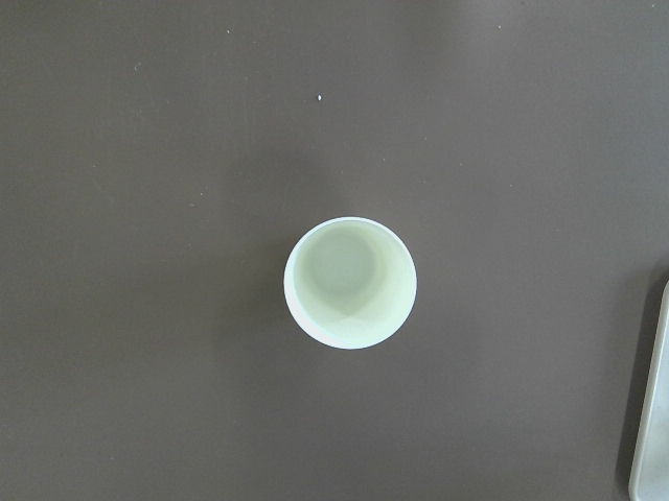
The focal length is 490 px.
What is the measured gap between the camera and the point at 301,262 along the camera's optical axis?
35.8cm

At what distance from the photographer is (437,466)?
38.4 centimetres

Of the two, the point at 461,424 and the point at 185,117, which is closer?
the point at 185,117

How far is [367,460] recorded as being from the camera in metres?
0.38

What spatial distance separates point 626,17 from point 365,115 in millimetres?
205

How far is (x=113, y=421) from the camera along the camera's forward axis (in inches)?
14.34

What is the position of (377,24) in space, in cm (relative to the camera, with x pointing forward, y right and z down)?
(34.4, 3.0, -16.2)

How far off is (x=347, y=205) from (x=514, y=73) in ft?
0.51

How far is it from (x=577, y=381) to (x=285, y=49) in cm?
33.6

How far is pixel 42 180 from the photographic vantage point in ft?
1.12

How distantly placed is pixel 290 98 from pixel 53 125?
0.544 ft

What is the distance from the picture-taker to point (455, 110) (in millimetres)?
354

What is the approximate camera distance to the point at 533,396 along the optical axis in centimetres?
38.2

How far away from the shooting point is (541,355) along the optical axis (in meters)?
0.38

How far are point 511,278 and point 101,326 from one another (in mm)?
307

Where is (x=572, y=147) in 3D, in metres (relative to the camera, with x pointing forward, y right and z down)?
(0.362, 0.177, -0.079)

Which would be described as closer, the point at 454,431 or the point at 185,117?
the point at 185,117

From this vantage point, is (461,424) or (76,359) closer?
(76,359)

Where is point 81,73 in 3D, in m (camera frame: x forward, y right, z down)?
(0.336, -0.176, -0.125)

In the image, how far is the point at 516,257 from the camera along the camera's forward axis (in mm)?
369

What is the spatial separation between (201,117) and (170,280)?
0.12 m
